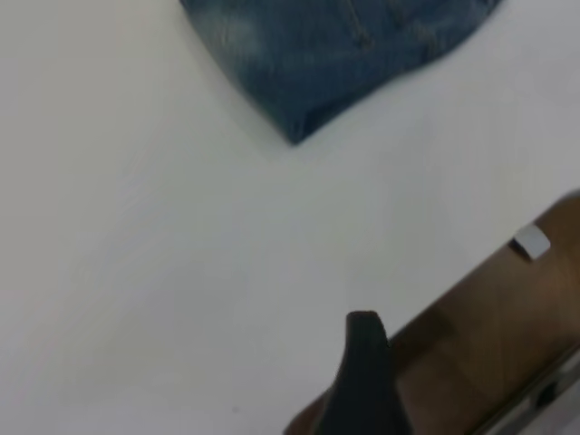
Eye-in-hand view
<question>Any idea how far the pants near (335,46) is from the spot at (305,34)? Answer in a sentence.</question>
<answer>My estimate is 34 mm.</answer>
<question>quick q: the spot at (198,50) under 490 mm from the cam? Return a boolean.</question>
<answer>false</answer>
<question>If I'm looking through this camera, how far away is the pants near (335,46)? Tell me briefly.</question>
<answer>About 581 mm.</answer>
<question>In this picture, how far from the camera is the spot at (122,401)? Answer in a sentence.</question>
<answer>It's 475 mm away.</answer>
<question>What's the distance from my viewpoint to the spot at (208,124)? Tell me briefly.</question>
<answer>About 589 mm from the camera.</answer>
